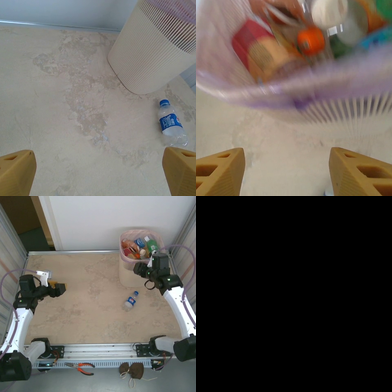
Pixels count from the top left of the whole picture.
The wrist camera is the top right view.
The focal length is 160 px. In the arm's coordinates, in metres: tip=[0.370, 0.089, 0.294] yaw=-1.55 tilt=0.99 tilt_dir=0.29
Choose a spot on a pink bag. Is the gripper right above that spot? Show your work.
Pink bag: at (279, 96)
Spot straight below the gripper: (340, 171)
Error right in the image ≈ 0.000 m
Error up in the image ≈ 0.033 m
Image right, in the arm's axes = (cos(yaw), sin(yaw)) = (cos(-1.55), sin(-1.55)) = (0.021, -1.000)
Image up, in the arm's axes = (-sin(yaw), cos(yaw)) = (1.000, 0.021)
Move = error right × image right + error up × image up = 0.000 × (0.021, -1.000) + 0.033 × (1.000, 0.021) = (0.033, 0.001) m
Target = tip + move = (0.370, 0.089) + (0.033, 0.001) = (0.403, 0.090) m
Distance to move = √(0.033² + 0.001²) = 0.033 m
Lined up (within 0.02 m)? 0.033 ≥ 0.02, so no
